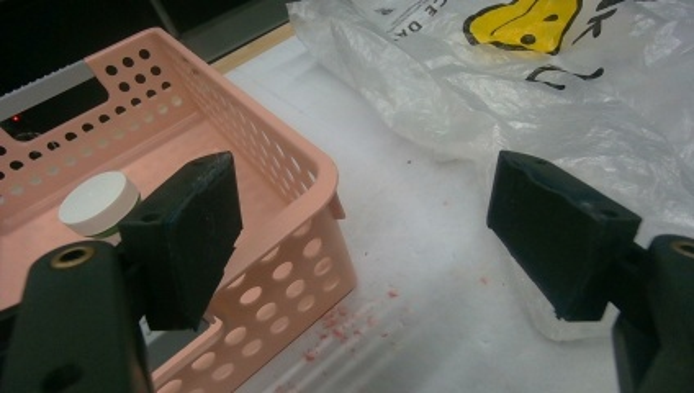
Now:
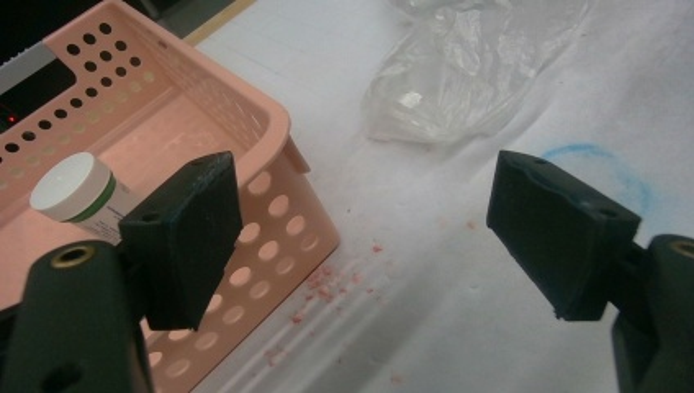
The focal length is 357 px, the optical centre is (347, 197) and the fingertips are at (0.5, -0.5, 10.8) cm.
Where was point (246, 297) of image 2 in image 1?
[267, 331]
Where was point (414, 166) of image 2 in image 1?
[432, 216]
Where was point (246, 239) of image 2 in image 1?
[278, 276]
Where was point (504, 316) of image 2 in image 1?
[515, 373]
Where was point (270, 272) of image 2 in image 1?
[292, 309]
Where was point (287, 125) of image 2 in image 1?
[335, 179]
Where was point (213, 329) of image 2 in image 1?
[231, 361]
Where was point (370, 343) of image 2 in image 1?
[382, 387]
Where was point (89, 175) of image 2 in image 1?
[120, 195]
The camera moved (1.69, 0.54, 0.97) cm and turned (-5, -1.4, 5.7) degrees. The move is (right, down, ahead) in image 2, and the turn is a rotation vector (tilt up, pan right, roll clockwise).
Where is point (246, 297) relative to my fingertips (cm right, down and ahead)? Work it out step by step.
Match in image 1: (267, 331)
Lens distortion: small
With the camera's turn undone = (267, 331) rotated by (5, 1.4, -5.7) degrees = (290, 303)
Shift in x = 290 − 246 = 44 px
Pixels from centre = 290 − 347 = -57 px
Depth = (focal length × move right − pixels from centre × move ahead) / shift = (357 × 1.69 − (-57) × 0.97) / 44 = (603.33 − (-55.29)) / 44 = 658.62 / 44 = 15.0 cm
Right of the camera = (x − centre x) × depth / focal length = (246 − 347) × 15.0 / 357 = -4.2 cm
Down from the camera = (y − centre y) × depth / focal length = (297 − 197) × 15.0 / 357 = 4.2 cm
Offset = (right, down, depth) − fingertips = (-4.2, 4.2, 15.0) − (0.5, -0.5, 10.8) = (-4.7, 4.7, 4.2) cm
Is that point where the fingertips would close? no
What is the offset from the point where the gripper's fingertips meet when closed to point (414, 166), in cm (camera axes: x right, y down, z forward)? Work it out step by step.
Match in image 1: (432, 216)
Lens distortion: small
With the camera's turn undone = (432, 216) rotated by (5, 1.4, -5.7) degrees = (441, 176)
Shift in x = 441 − 414 = 27 px
Pixels from centre = 441 − 347 = 94 px
Depth = (focal length × move right − pixels from centre × move ahead) / shift = (357 × 1.69 − 94 × 0.97) / 27 = (603.33 − 91.18) / 27 = 512.15 / 27 = 19.0 cm
Right of the camera = (x − centre x) × depth / focal length = (414 − 347) × 19.0 / 357 = 3.6 cm
Down from the camera = (y − centre y) × depth / focal length = (166 − 197) × 19.0 / 357 = -1.6 cm
Offset = (right, down, depth) − fingertips = (3.6, -1.6, 19.0) − (0.5, -0.5, 10.8) = (3.1, -1.1, 8.2) cm
Is that point where the fingertips would close? no
